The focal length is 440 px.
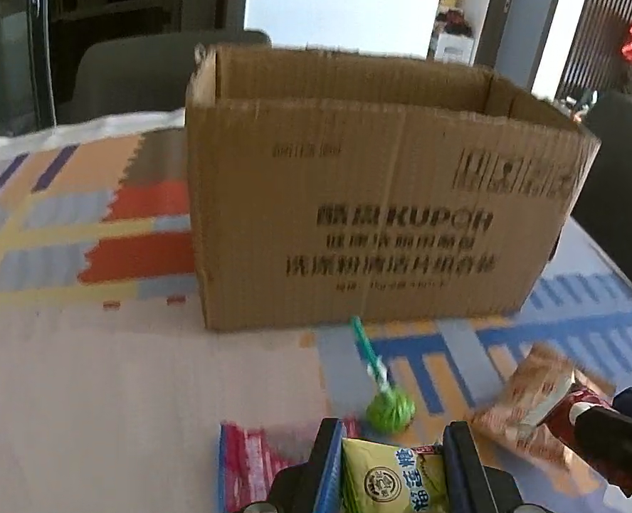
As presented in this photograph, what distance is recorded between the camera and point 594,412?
4.75 inches

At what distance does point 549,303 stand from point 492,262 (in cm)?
10.2

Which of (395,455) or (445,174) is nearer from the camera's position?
(395,455)

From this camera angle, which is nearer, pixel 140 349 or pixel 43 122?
pixel 140 349

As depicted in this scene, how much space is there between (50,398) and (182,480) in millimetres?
108

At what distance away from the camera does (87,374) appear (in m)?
0.245

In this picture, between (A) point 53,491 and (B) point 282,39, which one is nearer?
(A) point 53,491

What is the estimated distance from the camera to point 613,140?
0.668 metres

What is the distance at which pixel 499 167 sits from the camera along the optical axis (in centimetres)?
21.9

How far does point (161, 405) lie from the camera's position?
23.2 cm

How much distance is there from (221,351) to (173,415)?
0.054 m

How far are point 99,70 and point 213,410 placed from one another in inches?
27.97

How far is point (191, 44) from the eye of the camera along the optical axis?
702 mm

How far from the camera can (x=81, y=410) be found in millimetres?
224

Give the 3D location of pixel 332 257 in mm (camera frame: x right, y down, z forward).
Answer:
(9, 0, 249)

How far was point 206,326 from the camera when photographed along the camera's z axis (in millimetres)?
274

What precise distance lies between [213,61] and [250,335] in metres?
0.194

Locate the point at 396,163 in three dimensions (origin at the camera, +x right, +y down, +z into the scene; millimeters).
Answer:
(39, -47, 214)

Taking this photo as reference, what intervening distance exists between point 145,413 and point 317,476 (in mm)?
180

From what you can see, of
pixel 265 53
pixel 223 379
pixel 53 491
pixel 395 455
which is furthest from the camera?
pixel 265 53

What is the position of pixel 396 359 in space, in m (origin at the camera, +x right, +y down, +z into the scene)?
(0.051, 0.065, 0.268)

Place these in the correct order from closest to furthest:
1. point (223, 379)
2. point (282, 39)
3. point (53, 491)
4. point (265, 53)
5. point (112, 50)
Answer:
point (53, 491)
point (223, 379)
point (265, 53)
point (112, 50)
point (282, 39)

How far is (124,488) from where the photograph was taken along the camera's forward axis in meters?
0.189
